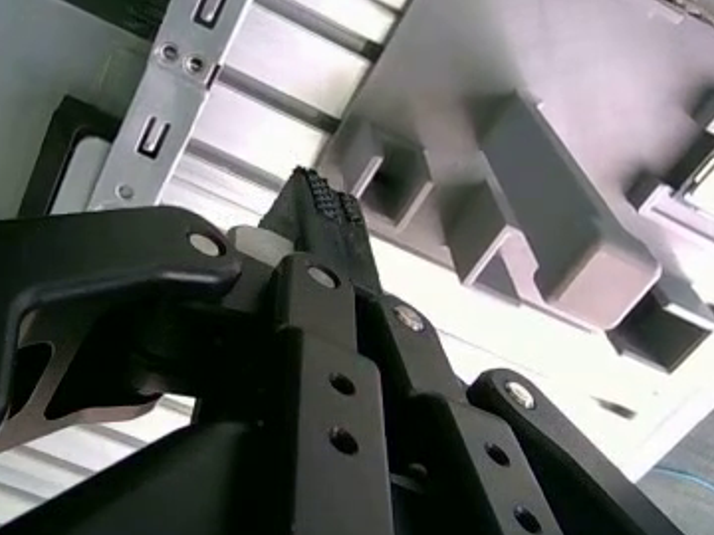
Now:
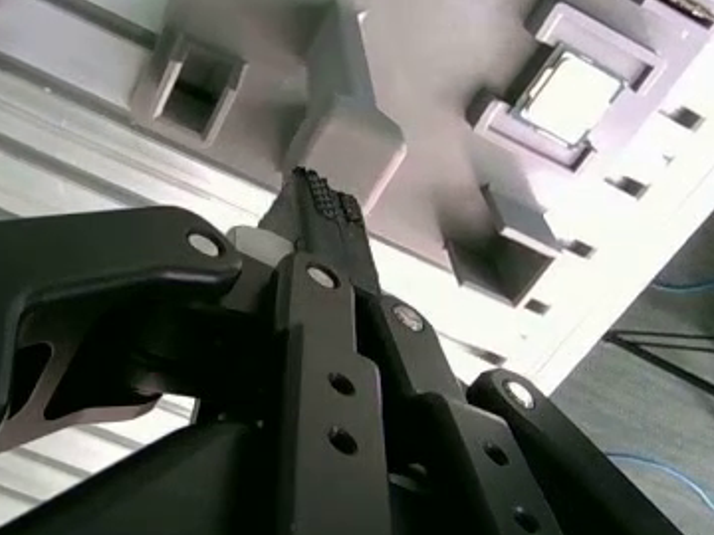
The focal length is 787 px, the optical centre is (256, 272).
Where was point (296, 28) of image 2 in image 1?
[475, 117]
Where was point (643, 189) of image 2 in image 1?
out of view
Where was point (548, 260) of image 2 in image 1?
[706, 333]
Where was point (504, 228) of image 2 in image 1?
[669, 304]
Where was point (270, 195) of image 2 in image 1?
[429, 264]
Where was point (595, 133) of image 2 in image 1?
out of view
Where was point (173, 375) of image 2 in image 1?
on the gripper
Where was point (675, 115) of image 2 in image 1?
out of view
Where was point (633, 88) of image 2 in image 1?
out of view
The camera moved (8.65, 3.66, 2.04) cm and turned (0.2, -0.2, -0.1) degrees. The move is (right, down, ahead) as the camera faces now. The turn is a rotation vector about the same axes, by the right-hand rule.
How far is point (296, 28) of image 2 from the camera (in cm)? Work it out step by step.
In image 1: (475, 117)
Lens distortion: small
With the camera's turn undone = (475, 117) rotated by (-0.2, 0.2, 0.1) degrees = (478, 120)
Shift in x = 478 - 296 = 182 px
Pixels from centre = 478 - 256 = 222 px
Depth = (focal length * move right - pixels from centre * move ahead) / shift = (787 * 8.65 - 222 * 2.04) / 182 = (6807.55 - 452.88) / 182 = 6354.67 / 182 = 34.9 cm
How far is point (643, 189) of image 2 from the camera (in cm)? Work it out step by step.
In image 1: out of view, so can't triangulate
Depth by eye ≈ 39.0 cm
